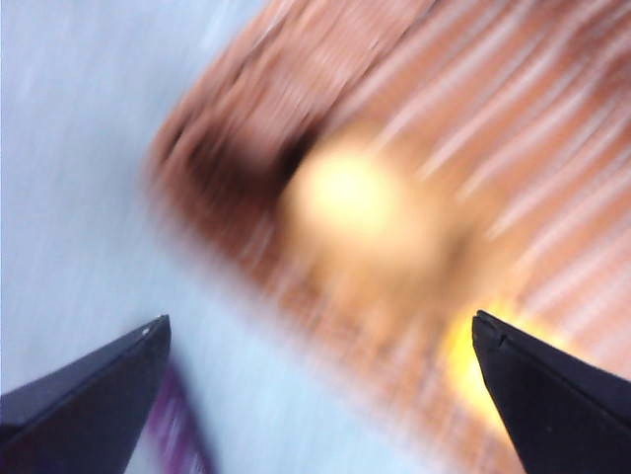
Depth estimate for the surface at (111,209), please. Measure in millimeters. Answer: about 344 mm
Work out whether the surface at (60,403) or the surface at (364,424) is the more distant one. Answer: the surface at (364,424)
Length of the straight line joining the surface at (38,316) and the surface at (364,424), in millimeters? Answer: about 252 mm
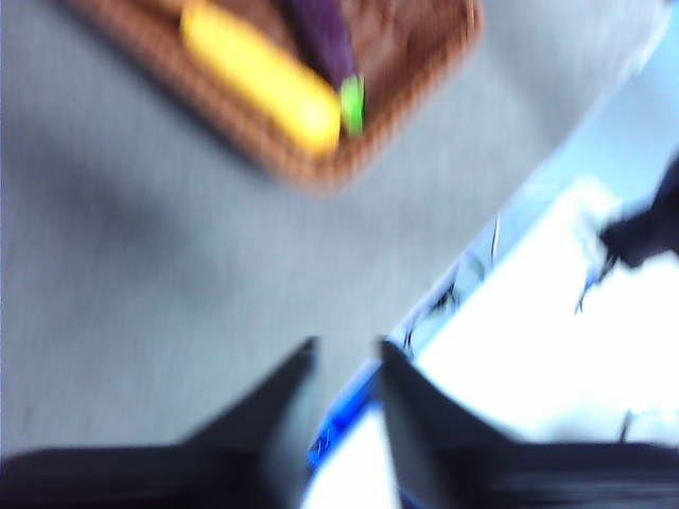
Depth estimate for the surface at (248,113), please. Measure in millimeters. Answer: about 385 mm
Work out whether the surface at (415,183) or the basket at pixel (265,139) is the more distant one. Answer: the surface at (415,183)
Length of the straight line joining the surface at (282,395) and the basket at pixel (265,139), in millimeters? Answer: about 310 mm
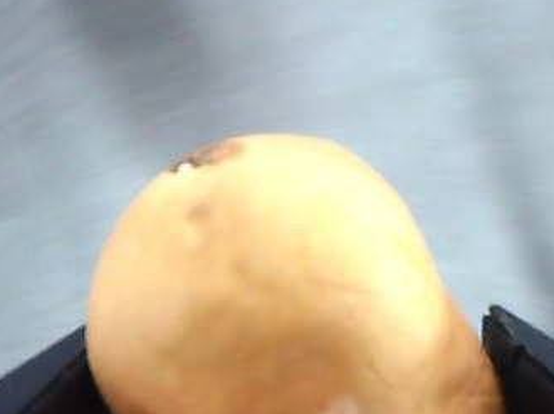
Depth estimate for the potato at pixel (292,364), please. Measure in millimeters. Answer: about 93 mm
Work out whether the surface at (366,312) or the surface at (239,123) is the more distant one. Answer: the surface at (239,123)
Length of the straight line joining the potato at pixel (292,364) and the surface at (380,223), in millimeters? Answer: about 22 mm
